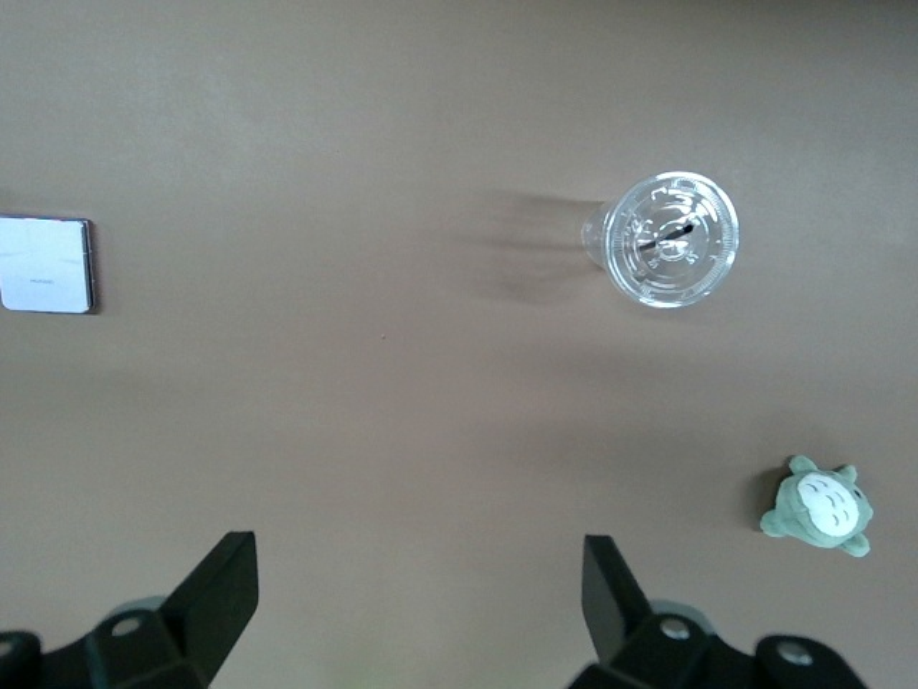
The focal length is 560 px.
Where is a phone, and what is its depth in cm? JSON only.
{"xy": [48, 263], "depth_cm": 49.8}
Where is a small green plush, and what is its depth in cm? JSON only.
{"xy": [819, 507], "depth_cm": 54.9}
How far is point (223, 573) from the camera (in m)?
0.128
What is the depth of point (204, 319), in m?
0.534
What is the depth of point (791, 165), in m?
0.532
